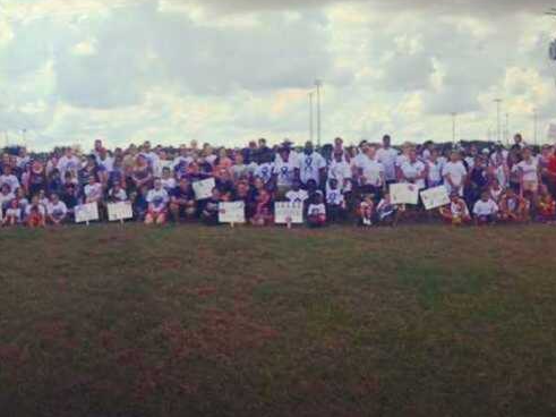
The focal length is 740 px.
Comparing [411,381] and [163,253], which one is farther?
[163,253]

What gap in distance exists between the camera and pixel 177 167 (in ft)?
74.8

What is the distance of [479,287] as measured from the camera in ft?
49.4

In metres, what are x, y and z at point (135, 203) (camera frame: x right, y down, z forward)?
(-4.31, -0.15, 22.14)

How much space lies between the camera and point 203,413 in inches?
441

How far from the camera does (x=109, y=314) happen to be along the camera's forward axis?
1390 centimetres

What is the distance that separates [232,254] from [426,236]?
200 inches

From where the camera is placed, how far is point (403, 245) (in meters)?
17.9

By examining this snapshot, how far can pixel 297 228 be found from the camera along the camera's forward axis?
20227 mm

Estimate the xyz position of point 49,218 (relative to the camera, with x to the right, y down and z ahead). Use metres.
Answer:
(-6.66, 0.28, 21.21)

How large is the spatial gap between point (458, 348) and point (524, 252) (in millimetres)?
5293

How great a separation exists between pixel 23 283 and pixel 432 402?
343 inches

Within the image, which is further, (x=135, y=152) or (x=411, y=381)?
(x=135, y=152)

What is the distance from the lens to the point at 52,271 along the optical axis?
52.8 feet

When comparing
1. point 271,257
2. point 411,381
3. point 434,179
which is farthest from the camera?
point 434,179

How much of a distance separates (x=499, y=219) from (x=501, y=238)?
2.39 meters

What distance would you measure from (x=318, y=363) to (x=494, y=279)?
4942mm

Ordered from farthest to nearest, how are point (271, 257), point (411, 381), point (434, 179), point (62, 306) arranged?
point (434, 179) > point (271, 257) > point (62, 306) > point (411, 381)

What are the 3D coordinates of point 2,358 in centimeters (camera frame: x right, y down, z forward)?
(-472, 257, 1252)

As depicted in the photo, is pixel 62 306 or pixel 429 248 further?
pixel 429 248

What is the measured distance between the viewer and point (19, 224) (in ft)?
68.7

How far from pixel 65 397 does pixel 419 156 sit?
1350cm

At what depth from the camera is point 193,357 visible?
41.1ft
